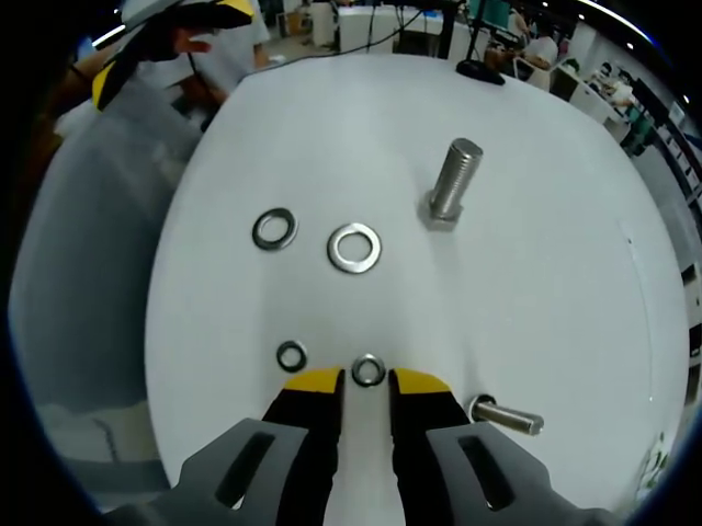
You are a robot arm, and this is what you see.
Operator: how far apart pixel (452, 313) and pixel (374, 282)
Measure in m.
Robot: That's roughly 0.053 m.
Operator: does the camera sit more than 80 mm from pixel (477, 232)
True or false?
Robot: true
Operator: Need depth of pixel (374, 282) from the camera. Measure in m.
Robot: Around 0.143 m.
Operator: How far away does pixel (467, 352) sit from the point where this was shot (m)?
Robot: The depth is 0.125 m.
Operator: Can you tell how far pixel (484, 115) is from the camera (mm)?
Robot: It's 228 mm away.
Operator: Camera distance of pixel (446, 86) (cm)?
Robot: The depth is 26.2 cm.
